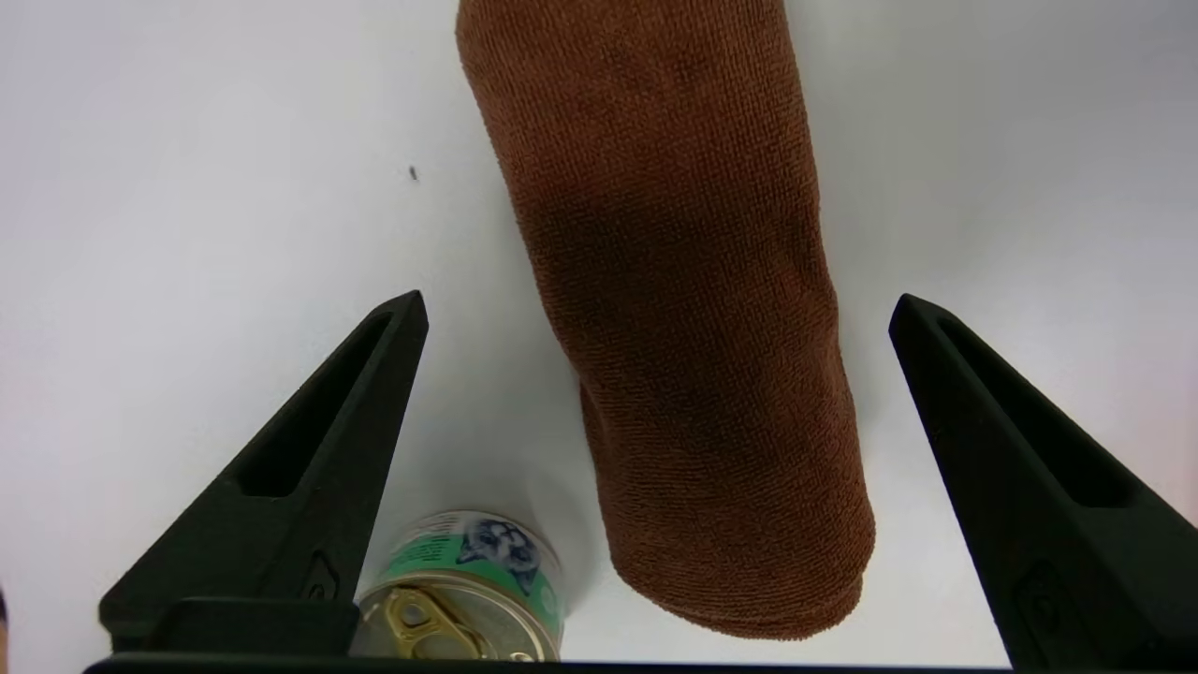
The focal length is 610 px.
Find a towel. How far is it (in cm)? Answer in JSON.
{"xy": [683, 308], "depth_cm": 12.3}
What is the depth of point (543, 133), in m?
0.119
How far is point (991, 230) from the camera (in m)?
0.166
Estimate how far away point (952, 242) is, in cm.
16.7
